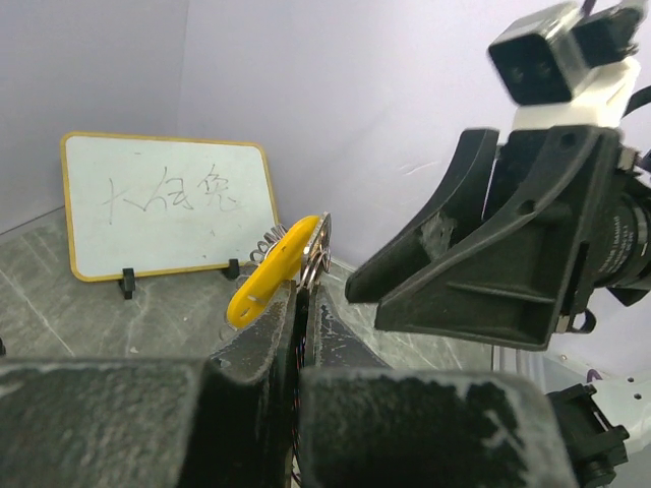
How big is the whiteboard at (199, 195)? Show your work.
Physical span ≈ 30.0 cm
Edge pixels: (66, 208), (272, 189)
Apparent span = √((272 - 66)² + (208 - 189)²) = 207 px
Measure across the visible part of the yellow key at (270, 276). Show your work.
Physical span ≈ 4.6 cm
Edge pixels: (232, 323), (319, 219)
Apparent span = √((319 - 232)² + (323 - 219)²) = 136 px
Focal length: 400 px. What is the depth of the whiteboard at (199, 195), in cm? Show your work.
Depth = focal length · physical span / apparent span = 400 · 30.0 / 207 = 58.0 cm
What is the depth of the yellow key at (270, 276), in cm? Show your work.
Depth = focal length · physical span / apparent span = 400 · 4.6 / 136 = 13.5 cm
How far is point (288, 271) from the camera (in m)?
0.133
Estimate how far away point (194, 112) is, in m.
0.764
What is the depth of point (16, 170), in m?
0.547
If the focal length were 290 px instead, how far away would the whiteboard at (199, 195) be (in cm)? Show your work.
Depth = focal length · physical span / apparent span = 290 · 30.0 / 207 = 42.0 cm
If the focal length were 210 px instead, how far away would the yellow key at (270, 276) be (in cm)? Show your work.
Depth = focal length · physical span / apparent span = 210 · 4.6 / 136 = 7.1 cm
